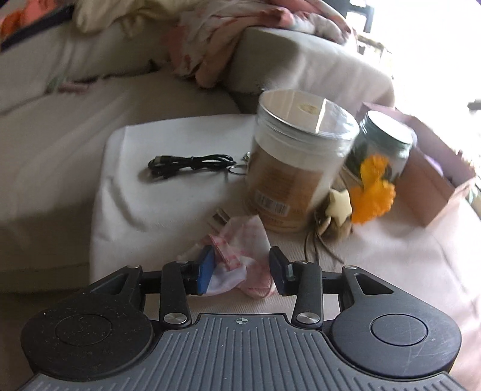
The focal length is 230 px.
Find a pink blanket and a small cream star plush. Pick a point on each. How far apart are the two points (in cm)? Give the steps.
Pink blanket: at (201, 45), depth ≈ 48.2 cm
Small cream star plush: at (339, 209), depth ≈ 17.4 cm
Offset in the image plane ≈ 45.1 cm
Depth offset = 48.2 - 17.4 = 30.8 cm
Total distance = √(offset in the image plane² + depth offset²) = √(45.1² + 30.8²) = 54.6 cm
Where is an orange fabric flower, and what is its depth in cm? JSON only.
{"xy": [371, 200], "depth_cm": 19.2}
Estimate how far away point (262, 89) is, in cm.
28.0
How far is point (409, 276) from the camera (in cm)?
17.3
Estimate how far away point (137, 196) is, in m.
0.20
